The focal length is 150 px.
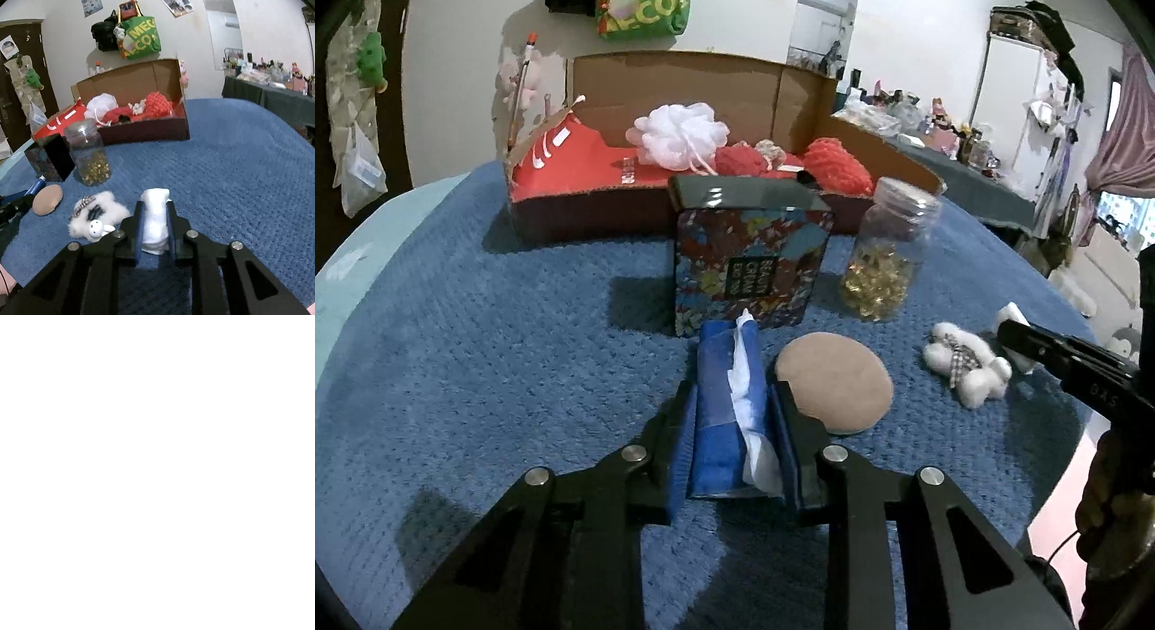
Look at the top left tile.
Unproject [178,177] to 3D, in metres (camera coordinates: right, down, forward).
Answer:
(0.024, 0.022, 0.167)

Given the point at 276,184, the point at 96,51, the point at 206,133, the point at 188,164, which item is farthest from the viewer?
the point at 96,51

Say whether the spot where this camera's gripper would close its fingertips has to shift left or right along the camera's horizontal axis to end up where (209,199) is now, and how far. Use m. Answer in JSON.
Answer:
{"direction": "right", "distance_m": 0.052}

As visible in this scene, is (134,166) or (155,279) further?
(134,166)

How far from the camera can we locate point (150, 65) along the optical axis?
1.268 feet

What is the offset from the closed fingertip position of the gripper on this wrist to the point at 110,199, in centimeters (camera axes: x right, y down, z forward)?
(-4.6, -0.4, 1.2)

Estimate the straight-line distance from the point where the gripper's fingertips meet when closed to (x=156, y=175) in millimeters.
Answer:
54

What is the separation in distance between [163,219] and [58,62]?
1.884 meters

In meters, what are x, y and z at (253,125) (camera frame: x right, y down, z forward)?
(0.197, -0.069, 0.255)

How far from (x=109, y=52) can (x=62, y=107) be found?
85.7 centimetres

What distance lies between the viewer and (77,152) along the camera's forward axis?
0.153 m

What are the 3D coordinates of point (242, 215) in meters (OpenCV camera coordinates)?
(0.077, 0.050, 0.110)

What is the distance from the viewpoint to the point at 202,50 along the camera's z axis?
1004mm

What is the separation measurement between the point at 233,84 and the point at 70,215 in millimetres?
1231

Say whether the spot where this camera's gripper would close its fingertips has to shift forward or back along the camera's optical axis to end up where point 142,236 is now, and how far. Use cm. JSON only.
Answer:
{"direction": "back", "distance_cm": 4.3}

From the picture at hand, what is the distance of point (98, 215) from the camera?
123 millimetres

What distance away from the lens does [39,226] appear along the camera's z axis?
0.402ft

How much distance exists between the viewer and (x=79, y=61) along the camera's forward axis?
113.6 centimetres

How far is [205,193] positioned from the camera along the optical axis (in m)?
0.140

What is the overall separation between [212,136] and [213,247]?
0.659ft

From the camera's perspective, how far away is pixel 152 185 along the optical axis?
0.533ft

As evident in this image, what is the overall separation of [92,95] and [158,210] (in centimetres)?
49.5

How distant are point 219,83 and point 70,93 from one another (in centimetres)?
154.2

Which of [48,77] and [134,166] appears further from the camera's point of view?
[48,77]

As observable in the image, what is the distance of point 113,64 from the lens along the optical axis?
1.164m

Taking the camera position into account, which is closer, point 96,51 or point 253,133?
point 253,133

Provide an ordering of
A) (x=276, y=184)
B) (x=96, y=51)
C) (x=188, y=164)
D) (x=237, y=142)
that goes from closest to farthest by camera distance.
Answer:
(x=276, y=184), (x=188, y=164), (x=237, y=142), (x=96, y=51)
